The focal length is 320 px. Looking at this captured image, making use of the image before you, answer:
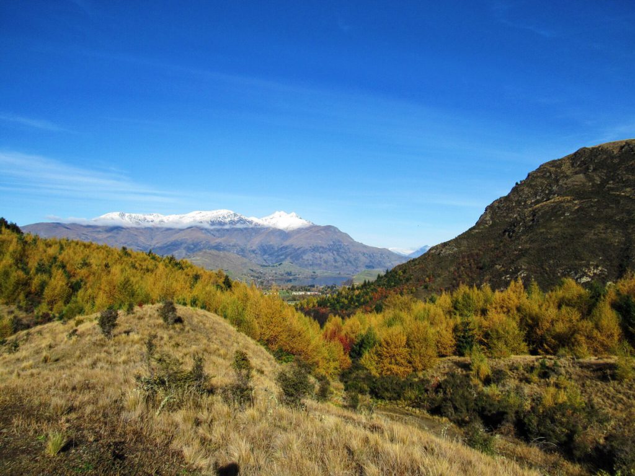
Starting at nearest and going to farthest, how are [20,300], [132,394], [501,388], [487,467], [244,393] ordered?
[487,467], [132,394], [244,393], [501,388], [20,300]

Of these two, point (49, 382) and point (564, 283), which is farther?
point (564, 283)

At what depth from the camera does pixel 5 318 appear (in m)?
44.1

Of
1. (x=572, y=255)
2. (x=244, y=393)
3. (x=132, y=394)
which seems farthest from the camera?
(x=572, y=255)

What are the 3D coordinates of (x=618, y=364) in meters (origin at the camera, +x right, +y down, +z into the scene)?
(29.42, 12.39, 31.27)

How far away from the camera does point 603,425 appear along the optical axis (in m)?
26.4

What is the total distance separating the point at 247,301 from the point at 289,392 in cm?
4969

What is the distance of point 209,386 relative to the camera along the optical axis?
12.3 metres

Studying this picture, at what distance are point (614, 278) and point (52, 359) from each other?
9173 centimetres

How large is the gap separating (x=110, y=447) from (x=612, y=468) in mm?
27985

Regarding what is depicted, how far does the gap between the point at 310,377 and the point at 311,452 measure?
3010 centimetres

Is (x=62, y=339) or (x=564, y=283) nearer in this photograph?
(x=62, y=339)

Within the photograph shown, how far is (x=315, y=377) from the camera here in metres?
37.6

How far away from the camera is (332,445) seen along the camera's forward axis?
6.98 m

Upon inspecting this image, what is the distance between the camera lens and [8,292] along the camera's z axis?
49.5m

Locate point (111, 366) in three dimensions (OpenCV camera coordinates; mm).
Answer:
(-10451, 6542, 16266)

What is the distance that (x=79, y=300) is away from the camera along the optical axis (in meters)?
51.8

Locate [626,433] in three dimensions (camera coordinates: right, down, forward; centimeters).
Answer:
(2414, 1531, 2503)

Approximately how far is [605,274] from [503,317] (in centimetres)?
3960

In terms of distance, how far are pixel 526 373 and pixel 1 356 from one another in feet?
165

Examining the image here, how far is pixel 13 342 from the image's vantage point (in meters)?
28.4

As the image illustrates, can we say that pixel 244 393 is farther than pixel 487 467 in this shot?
Yes

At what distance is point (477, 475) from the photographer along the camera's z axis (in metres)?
6.25
